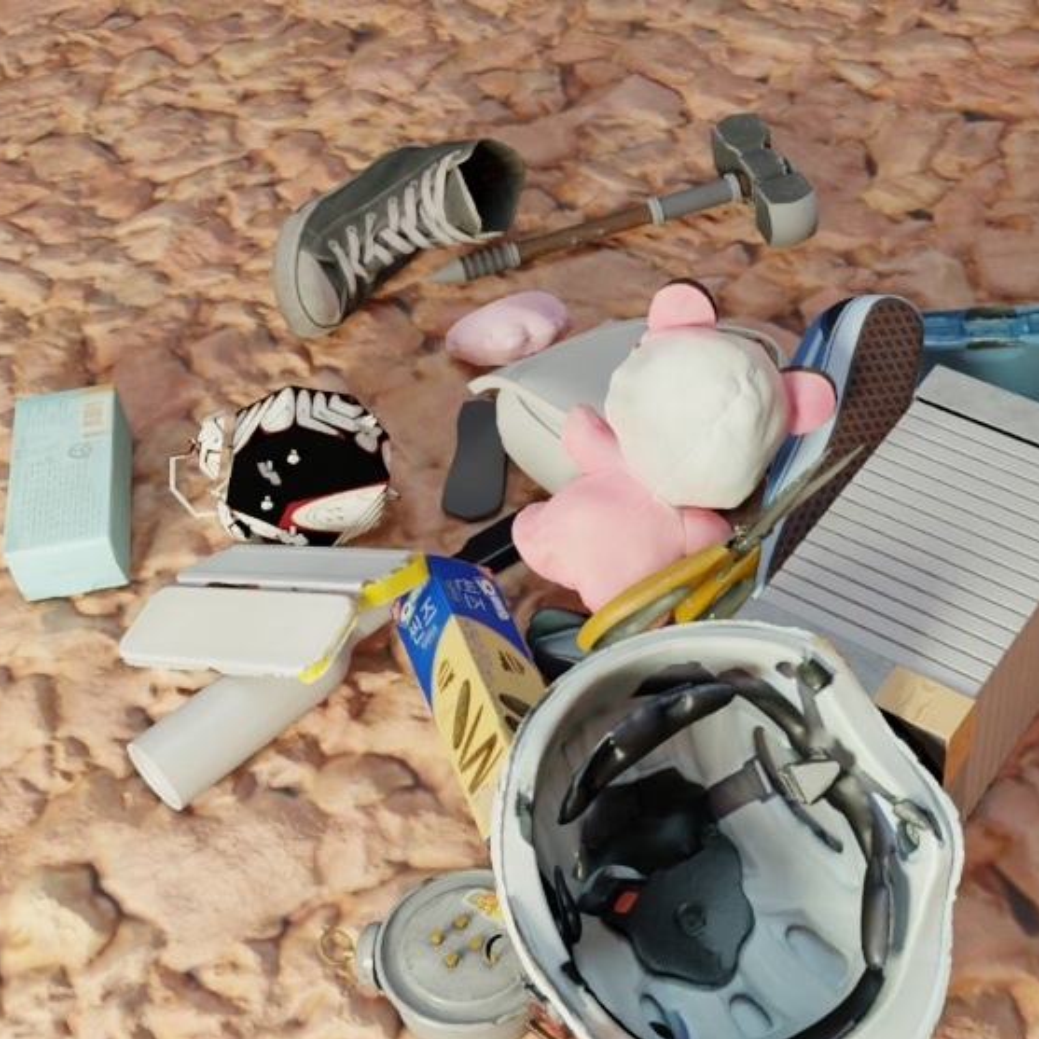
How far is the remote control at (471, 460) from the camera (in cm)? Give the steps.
Edges: (492, 398), (467, 522)
Actual size across the view ~ 9.3 cm
Apparent size = sqrt((492 - 467)**2 + (522 - 398)**2) = 126 px
Focal length ~ 1710 px
Distance from the camera = focal length * actual size / apparent size = 1710 * 9.3 / 126 = 126.2 cm
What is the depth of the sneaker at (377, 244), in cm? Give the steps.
Edges: (274, 292), (518, 155)
Actual size across the view ~ 22.2 cm
Apparent size = sqrt((518 - 274)**2 + (292 - 155)**2) = 280 px
Distance from the camera = focal length * actual size / apparent size = 1710 * 22.2 / 280 = 135.6 cm
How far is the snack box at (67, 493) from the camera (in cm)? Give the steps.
Edges: (67, 390), (65, 597)
Actual size across the view ~ 15.0 cm
Apparent size = sqrt((67 - 65)**2 + (597 - 390)**2) = 207 px
Distance from the camera = focal length * actual size / apparent size = 1710 * 15.0 / 207 = 123.9 cm
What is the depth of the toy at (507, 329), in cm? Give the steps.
Edges: (449, 354), (565, 305)
Actual size across the view ~ 9.7 cm
Apparent size = sqrt((565 - 449)**2 + (354 - 305)**2) = 126 px
Distance from the camera = focal length * actual size / apparent size = 1710 * 9.7 / 126 = 131.6 cm
